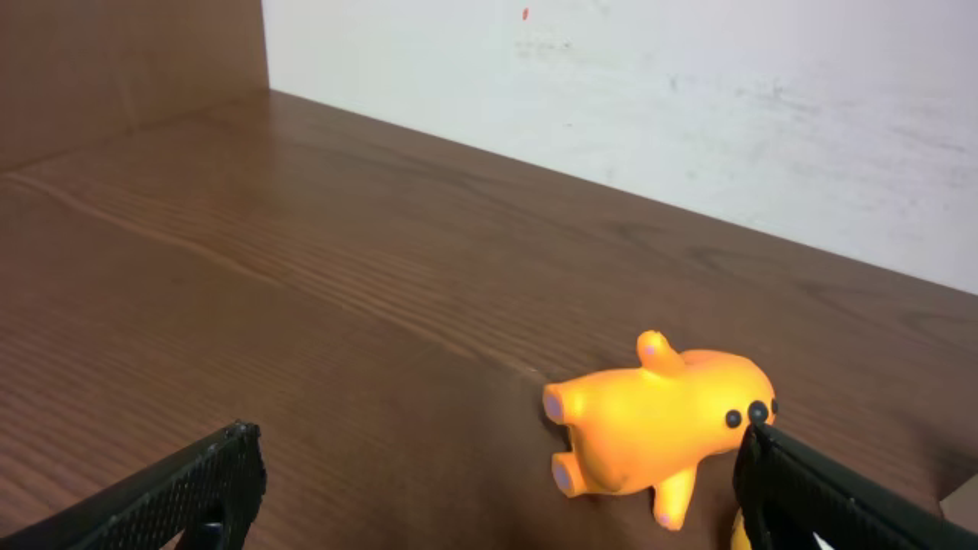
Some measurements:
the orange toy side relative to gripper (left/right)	right
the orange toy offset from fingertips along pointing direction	0.119 m
